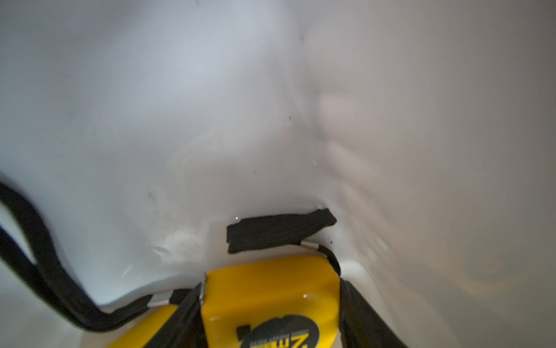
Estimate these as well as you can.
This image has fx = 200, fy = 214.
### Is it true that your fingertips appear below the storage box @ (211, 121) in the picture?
Yes.

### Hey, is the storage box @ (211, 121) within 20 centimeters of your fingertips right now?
Yes.

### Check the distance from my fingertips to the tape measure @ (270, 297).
1.8 centimeters away.

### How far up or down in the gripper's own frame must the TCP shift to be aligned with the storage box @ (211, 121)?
It's 7.5 centimeters up.

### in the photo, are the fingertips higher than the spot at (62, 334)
Yes.

